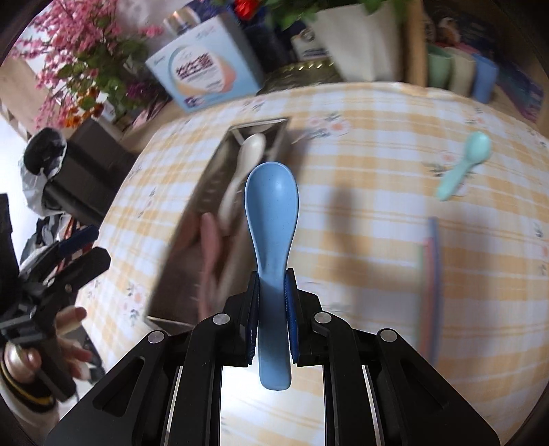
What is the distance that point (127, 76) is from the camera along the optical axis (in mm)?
592

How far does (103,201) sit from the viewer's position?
1.917ft

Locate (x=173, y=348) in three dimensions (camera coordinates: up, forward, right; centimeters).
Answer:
(-4.7, 6.6, -3.8)

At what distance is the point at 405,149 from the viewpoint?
212 mm

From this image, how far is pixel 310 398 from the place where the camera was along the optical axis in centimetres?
13.8

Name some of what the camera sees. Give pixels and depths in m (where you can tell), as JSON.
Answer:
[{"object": "blue spoon", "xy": [271, 206], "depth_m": 0.141}, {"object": "tray", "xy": [213, 165], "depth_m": 0.262}, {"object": "mint spoon", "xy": [463, 165]}]

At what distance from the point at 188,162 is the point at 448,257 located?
411 millimetres

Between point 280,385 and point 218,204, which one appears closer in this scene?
point 280,385

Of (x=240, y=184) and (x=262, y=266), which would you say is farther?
(x=240, y=184)

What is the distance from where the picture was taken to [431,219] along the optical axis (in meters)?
0.168

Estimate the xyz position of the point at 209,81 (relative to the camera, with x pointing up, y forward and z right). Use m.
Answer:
(0.385, 0.443, -0.161)

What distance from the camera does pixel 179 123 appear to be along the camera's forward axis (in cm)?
48.2

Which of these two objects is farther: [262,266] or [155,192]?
[155,192]

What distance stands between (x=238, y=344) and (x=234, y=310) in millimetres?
20

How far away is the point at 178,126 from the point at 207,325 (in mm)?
547

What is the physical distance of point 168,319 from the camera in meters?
0.210

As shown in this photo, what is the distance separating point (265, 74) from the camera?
18.51 inches

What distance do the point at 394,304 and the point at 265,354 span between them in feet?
0.401
